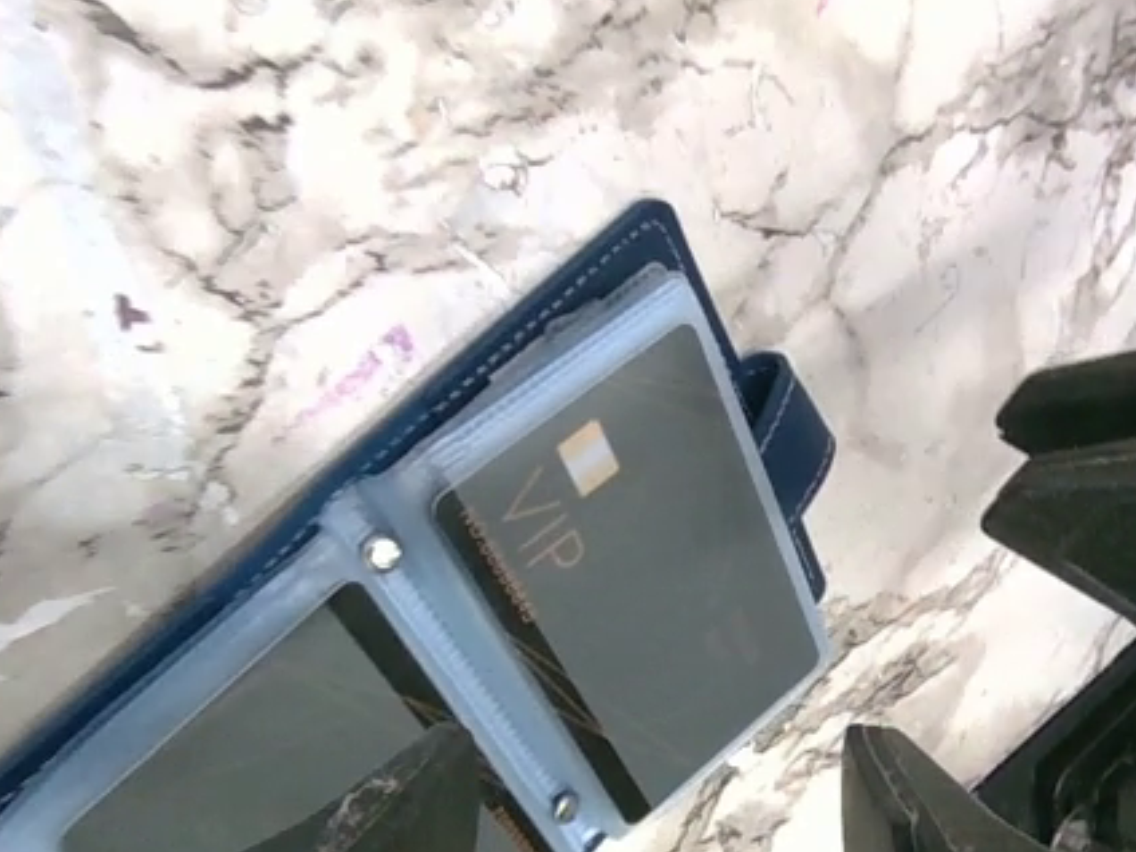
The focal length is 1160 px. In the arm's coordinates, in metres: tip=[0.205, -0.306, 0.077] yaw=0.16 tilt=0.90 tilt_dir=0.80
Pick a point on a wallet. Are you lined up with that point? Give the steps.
Wallet: pixel (531, 577)
Spot straight below the gripper: (426, 630)
Gap right in the picture ≈ 0.018 m
Gap up in the picture ≈ 0.005 m
Picture right, in the arm's axes = (cos(yaw), sin(yaw)) = (cos(0.16), sin(0.16)) = (0.987, 0.159)
Picture up, in the arm's axes = (-sin(yaw), cos(yaw)) = (-0.159, 0.987)
Move = gap right × picture right + gap up × picture up = 0.018 × (0.987, 0.159) + 0.005 × (-0.159, 0.987) = (0.017, 0.008) m
Goal = tip + move = (0.205, -0.306) + (0.017, 0.008) = (0.222, -0.298) m
Distance to move = √(0.017² + 0.008²) = 0.019 m
Lined up (within 0.02 m)? 0.019 < 0.02, so yes
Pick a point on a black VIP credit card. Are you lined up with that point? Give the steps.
Black VIP credit card: pixel (612, 534)
Spot straight below the gripper: (426, 630)
Gap right in the picture ≈ 0.034 m
Gap up in the picture ≈ 0.010 m
Picture right, in the arm's axes = (cos(yaw), sin(yaw)) = (cos(0.16), sin(0.16)) = (0.987, 0.159)
Picture up, in the arm's axes = (-sin(yaw), cos(yaw)) = (-0.159, 0.987)
Move = gap right × picture right + gap up × picture up = 0.034 × (0.987, 0.159) + 0.010 × (-0.159, 0.987) = (0.032, 0.015) m
Goal = tip + move = (0.205, -0.306) + (0.032, 0.015) = (0.237, -0.291) m
Distance to move = √(0.032² + 0.015²) = 0.035 m
Lined up (within 0.02 m)? 0.035 ≥ 0.02, so no
